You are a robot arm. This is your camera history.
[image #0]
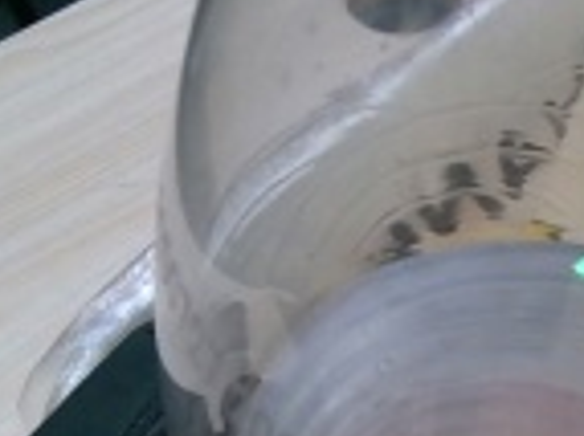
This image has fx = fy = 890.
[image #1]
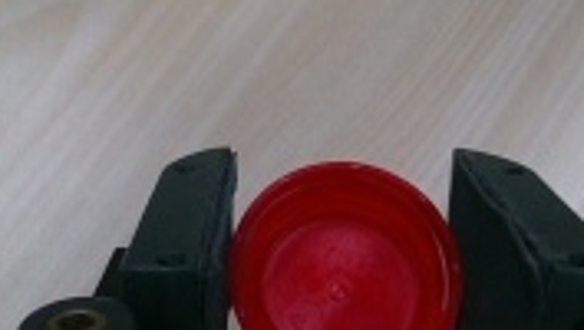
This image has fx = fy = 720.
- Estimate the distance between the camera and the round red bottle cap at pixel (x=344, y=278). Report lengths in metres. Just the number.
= 0.093
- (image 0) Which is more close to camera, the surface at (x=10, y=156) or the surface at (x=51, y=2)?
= surface at (x=10, y=156)
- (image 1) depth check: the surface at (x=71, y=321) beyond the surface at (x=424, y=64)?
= nope
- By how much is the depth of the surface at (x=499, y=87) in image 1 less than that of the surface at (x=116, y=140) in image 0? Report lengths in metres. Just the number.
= 0.151
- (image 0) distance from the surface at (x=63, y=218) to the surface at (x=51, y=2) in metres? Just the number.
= 1.167
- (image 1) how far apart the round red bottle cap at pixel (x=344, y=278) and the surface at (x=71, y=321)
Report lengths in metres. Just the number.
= 0.036
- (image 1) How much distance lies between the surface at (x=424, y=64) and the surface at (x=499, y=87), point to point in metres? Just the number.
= 0.020
